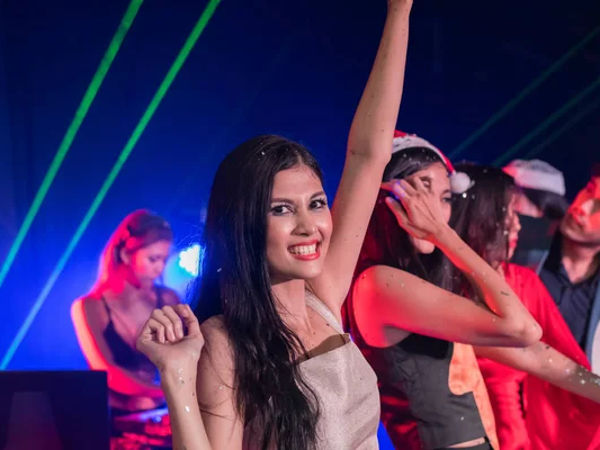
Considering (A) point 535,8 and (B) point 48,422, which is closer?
(B) point 48,422

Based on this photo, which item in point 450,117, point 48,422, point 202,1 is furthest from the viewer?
point 450,117

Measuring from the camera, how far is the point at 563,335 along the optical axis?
302cm

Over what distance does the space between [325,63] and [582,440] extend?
74.3 inches

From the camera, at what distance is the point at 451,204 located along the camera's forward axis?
283 cm

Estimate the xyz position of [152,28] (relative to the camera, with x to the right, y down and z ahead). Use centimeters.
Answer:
(-59, -78, 322)

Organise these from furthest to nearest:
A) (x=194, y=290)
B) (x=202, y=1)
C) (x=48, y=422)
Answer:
(x=202, y=1)
(x=194, y=290)
(x=48, y=422)

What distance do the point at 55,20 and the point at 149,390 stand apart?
1.52 m

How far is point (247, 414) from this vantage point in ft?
4.44

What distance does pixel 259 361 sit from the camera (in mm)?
1394

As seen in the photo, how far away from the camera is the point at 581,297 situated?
342 centimetres

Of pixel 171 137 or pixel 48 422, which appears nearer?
pixel 48 422

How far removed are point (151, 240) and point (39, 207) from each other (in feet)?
1.57

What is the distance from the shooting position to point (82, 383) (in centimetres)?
131

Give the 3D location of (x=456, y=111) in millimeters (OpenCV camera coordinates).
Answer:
(768, -556, 3979)

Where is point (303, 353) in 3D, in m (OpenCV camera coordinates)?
(0.01, 0.24, 1.50)

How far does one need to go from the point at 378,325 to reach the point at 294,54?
1.76 m

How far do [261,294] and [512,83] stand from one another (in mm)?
3044

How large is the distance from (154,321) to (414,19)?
293 cm

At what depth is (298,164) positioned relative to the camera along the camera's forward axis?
1.52 meters

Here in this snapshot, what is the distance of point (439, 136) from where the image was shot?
12.9 feet

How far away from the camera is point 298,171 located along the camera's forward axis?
1502 millimetres

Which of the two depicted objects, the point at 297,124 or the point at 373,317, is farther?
the point at 297,124
